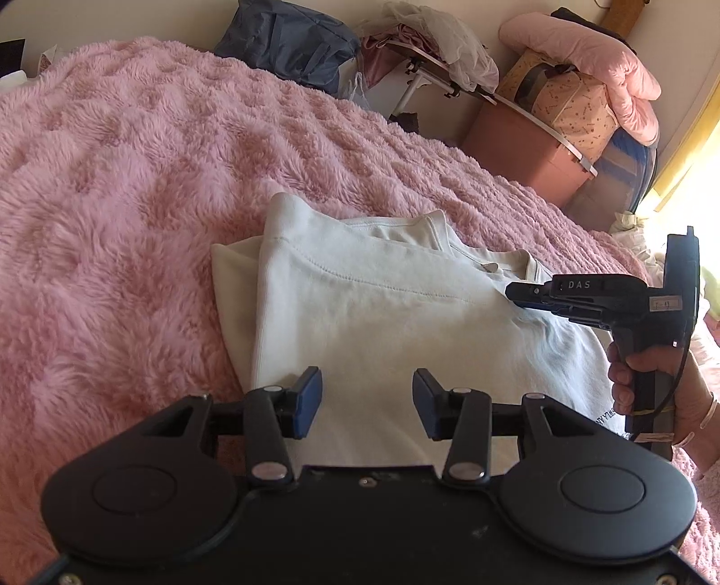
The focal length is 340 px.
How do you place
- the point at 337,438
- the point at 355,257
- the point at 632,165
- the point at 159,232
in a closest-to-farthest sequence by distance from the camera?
the point at 337,438, the point at 159,232, the point at 355,257, the point at 632,165

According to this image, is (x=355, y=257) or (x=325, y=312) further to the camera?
(x=355, y=257)

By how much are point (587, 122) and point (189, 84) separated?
1377mm

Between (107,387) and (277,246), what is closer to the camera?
(107,387)

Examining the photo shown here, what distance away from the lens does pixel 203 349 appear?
0.453 ft

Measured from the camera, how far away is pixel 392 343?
0.643ft

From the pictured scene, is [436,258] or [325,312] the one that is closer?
[325,312]

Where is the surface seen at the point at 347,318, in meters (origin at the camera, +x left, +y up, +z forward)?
(0.014, -0.014, 0.194)

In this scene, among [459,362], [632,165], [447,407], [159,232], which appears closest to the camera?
[447,407]

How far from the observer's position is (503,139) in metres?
1.320

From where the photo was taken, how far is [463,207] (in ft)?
1.336

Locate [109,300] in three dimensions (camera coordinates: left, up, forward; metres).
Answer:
(0.124, -0.003, 0.124)

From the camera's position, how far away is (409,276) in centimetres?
25.2

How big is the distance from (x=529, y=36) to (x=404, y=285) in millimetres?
1571

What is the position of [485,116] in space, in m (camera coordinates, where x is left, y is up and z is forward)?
(-0.555, 0.853, 1.395)

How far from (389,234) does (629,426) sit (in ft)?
0.890

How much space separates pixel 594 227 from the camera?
1.327 meters

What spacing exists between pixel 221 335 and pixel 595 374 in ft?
1.156

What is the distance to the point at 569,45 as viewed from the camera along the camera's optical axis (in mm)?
898

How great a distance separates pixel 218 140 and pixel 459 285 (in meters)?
0.250

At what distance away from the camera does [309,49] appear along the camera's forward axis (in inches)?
38.07

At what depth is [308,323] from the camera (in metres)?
0.177

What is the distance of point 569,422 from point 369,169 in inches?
13.55
